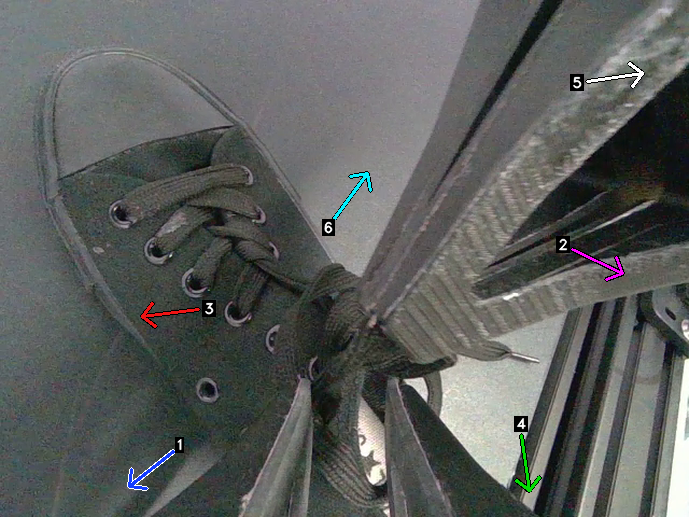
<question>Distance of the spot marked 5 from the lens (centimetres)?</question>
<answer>roughly 5.1 centimeters</answer>
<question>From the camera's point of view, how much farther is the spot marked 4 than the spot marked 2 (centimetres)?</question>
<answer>roughly 14.3 centimeters</answer>
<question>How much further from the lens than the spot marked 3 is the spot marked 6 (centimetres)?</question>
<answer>roughly 10.6 centimeters</answer>
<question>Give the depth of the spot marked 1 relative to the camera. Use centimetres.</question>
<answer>roughly 14.6 centimeters</answer>
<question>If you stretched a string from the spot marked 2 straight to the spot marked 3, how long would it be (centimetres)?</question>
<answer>roughly 13.0 centimeters</answer>
